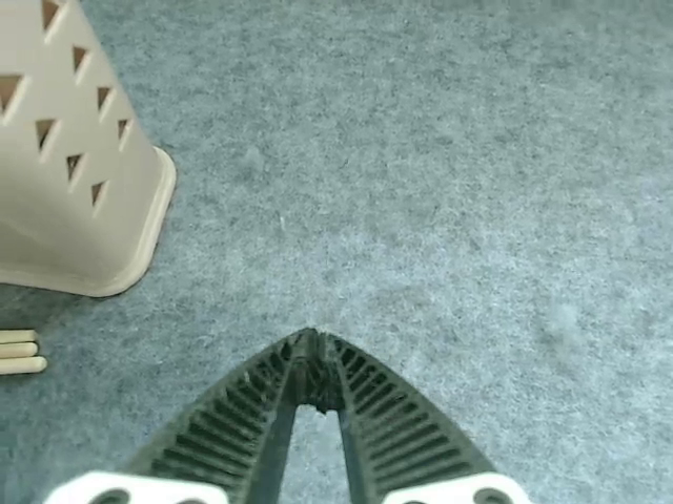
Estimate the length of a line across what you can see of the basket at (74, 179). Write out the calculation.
True size ≈ 10.0 cm
Edge pixels: (88, 23), (88, 295)
Size in the image = 295 - 23 = 272 px
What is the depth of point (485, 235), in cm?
20.8
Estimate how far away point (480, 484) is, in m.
0.074
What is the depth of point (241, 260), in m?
0.199
